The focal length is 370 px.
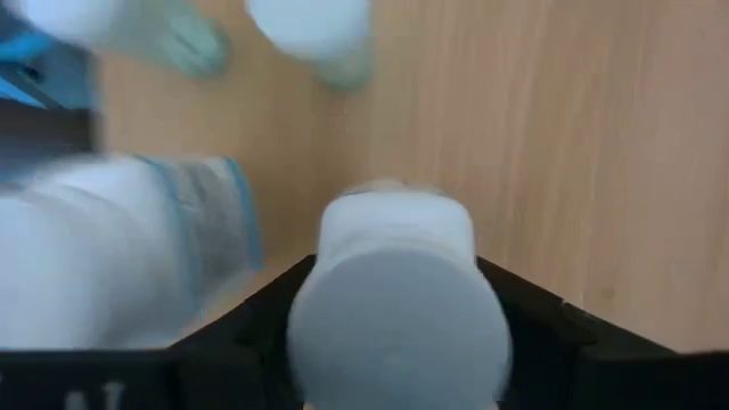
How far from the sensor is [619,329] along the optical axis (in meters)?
0.06

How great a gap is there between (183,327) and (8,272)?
1.60 inches

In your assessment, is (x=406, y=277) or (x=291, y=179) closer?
(x=406, y=277)

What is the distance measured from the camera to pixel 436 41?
13.4cm

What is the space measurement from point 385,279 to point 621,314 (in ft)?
0.59

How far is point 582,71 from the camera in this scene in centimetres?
13.2

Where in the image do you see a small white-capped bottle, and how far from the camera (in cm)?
(393, 296), 6.8 cm

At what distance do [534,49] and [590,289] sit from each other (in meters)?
0.13

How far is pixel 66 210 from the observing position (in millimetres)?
70

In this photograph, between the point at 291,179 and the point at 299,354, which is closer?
the point at 299,354

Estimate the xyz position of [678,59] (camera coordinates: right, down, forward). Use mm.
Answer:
(144, -66, 168)

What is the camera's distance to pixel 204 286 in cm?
10.2

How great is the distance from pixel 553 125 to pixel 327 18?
3.85 inches

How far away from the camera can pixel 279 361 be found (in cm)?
6.3

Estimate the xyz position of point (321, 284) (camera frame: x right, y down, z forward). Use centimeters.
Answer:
(-0.8, 1.5, 6.7)

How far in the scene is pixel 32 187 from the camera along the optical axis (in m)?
0.07

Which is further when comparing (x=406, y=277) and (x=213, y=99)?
(x=213, y=99)

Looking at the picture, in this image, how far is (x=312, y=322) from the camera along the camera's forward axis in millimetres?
68
